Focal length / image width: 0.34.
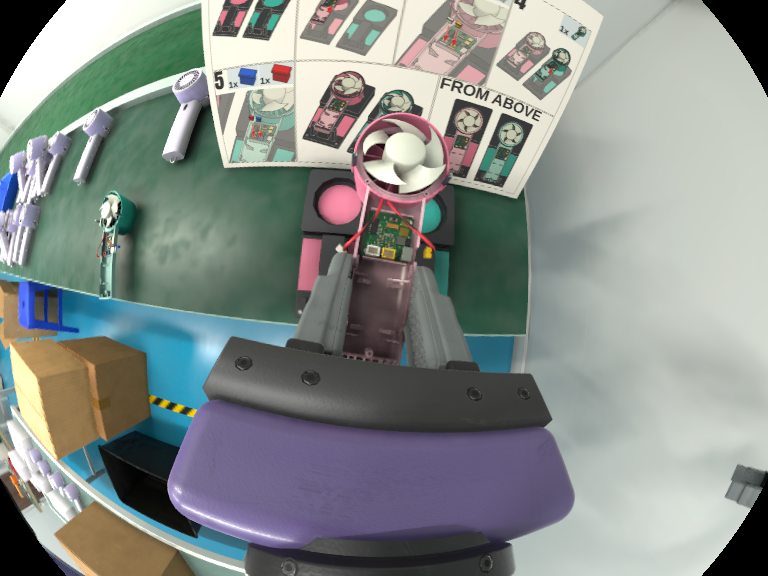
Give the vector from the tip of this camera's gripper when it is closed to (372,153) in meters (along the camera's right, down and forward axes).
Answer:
(-0.006, -0.087, 0.007)

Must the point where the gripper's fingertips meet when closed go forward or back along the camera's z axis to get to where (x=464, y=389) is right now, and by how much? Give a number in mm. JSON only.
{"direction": "back", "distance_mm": 89}

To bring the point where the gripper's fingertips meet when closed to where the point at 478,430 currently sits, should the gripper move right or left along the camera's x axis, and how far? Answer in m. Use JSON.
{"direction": "right", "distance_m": 0.026}

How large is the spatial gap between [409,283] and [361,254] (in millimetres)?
32

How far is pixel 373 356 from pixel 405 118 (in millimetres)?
153

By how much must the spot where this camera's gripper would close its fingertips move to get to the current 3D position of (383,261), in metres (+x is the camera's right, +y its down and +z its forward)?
(0.002, -0.011, -0.004)

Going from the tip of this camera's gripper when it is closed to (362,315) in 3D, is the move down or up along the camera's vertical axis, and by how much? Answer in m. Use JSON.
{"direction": "down", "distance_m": 0.021}

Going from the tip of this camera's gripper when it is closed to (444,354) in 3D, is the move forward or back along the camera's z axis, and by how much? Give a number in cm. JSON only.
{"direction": "back", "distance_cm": 6.4}

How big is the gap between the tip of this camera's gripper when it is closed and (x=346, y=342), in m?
0.042

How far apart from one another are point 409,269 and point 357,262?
30 mm

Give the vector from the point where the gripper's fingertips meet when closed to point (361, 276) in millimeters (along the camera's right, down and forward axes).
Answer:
(-11, -2, -1)

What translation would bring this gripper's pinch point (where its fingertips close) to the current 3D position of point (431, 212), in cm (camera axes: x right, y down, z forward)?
(6.2, -9.0, 15.6)

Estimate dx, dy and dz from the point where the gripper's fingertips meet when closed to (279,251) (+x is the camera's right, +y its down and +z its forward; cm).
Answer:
(-12.3, -3.9, 13.8)

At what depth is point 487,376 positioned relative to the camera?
7.0 cm

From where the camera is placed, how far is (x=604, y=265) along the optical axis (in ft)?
2.087

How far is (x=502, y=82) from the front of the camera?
0.196 m

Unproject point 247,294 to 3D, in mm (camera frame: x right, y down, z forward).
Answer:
(-165, 8, 283)

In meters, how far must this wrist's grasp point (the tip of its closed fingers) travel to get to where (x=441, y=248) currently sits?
0.177

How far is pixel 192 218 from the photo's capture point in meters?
0.277

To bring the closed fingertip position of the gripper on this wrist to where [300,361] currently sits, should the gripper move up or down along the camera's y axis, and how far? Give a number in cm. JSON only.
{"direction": "down", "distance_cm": 2.4}
